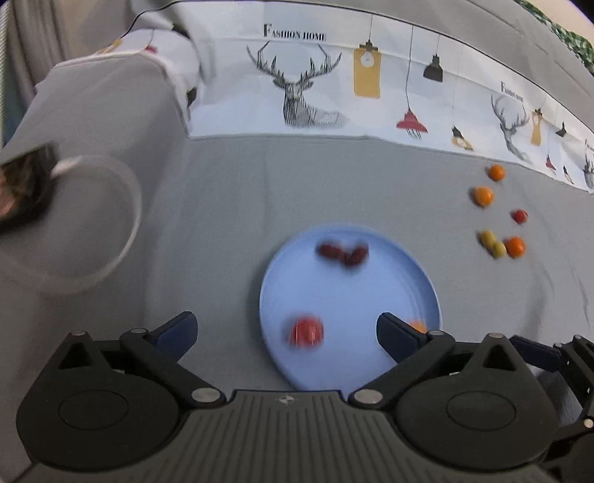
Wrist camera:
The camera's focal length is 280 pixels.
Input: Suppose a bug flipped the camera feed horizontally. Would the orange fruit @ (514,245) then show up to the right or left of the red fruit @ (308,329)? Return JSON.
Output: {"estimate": "left"}
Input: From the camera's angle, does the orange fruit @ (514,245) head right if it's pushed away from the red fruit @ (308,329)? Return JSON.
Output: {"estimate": "yes"}
